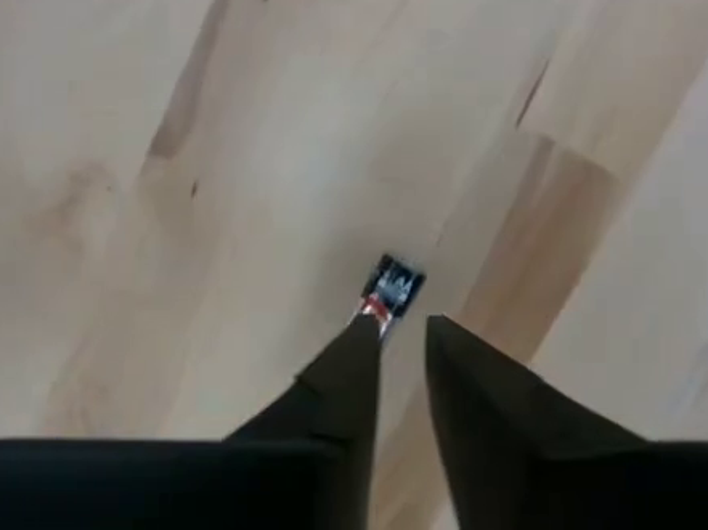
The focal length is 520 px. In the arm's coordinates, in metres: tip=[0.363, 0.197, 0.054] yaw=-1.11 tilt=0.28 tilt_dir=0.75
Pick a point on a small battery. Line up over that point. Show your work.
Small battery: pixel (387, 288)
Where the gripper would land: (402, 300)
Error right in the image ≈ -0.005 m
Error up in the image ≈ 0.004 m
Image right, in the arm's axes = (cos(yaw), sin(yaw)) = (cos(-1.11), sin(-1.11)) = (0.445, -0.896)
Image up, in the arm's axes = (-sin(yaw), cos(yaw)) = (0.896, 0.445)
Move = error right × image right + error up × image up = -0.005 × (0.445, -0.896) + 0.004 × (0.896, 0.445) = (0.001, 0.006) m
Goal = tip + move = (0.363, 0.197) + (0.001, 0.006) = (0.364, 0.203) m
Distance to move = √(0.001² + 0.006²) = 0.006 m
Lined up to begin with (within 0.02 m)? 0.006 < 0.02, so yes
